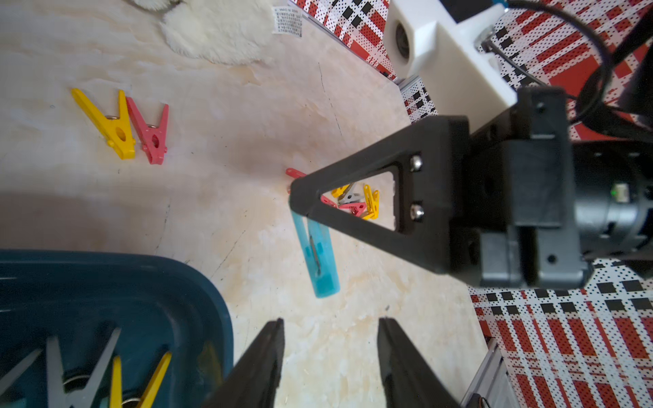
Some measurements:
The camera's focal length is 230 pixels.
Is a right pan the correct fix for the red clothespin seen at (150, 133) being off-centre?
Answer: no
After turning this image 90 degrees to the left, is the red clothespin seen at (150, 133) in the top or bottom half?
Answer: bottom
